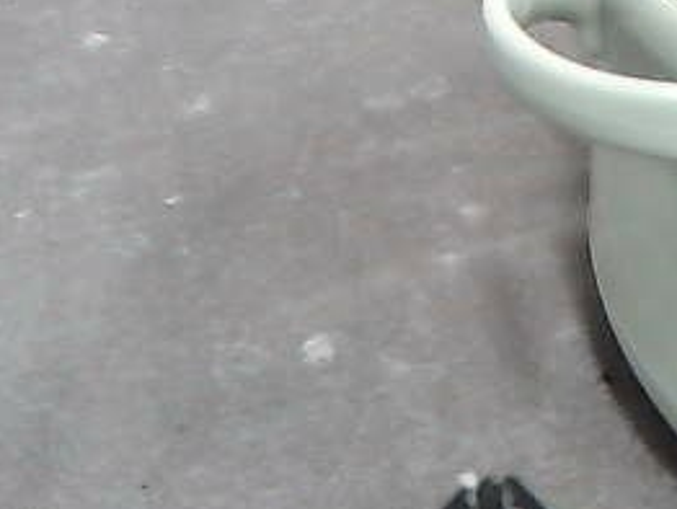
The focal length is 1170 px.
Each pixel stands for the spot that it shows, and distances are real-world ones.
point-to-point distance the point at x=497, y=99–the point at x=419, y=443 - 6.7in
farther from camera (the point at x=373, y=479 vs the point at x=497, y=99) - the point at x=497, y=99
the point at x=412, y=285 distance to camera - 13.4in
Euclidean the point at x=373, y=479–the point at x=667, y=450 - 2.8in
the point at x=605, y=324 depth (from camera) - 12.3in
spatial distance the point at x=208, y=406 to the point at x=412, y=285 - 2.7in
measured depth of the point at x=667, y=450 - 10.8in
